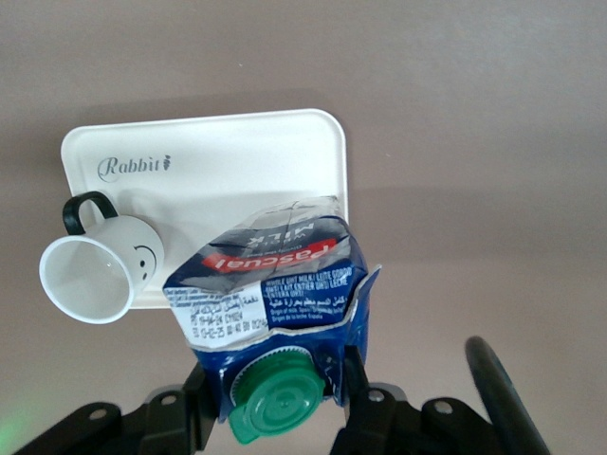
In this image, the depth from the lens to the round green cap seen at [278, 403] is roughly 12.8 cm.
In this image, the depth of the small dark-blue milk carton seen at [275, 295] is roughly 12.3 cm.
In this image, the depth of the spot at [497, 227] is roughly 40.0 cm.
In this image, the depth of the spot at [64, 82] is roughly 38.1 cm.
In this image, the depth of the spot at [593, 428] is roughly 48.3 cm.
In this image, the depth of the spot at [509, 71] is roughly 34.9 cm.
